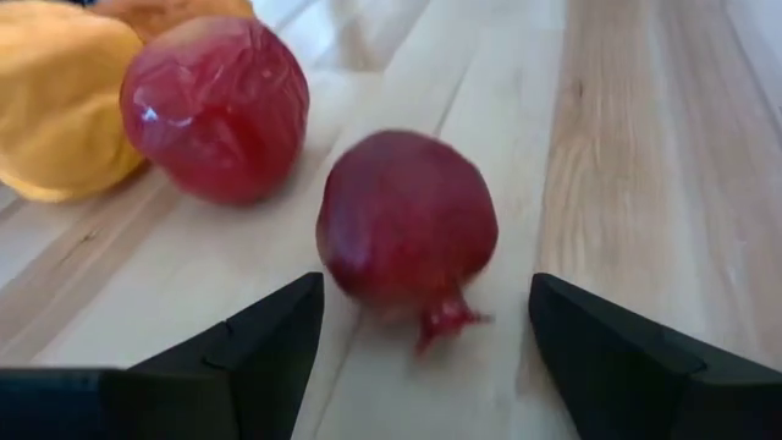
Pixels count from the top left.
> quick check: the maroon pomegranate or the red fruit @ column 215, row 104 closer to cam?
the maroon pomegranate
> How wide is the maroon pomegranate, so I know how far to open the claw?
4.4 cm
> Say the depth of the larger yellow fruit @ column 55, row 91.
13.9 cm
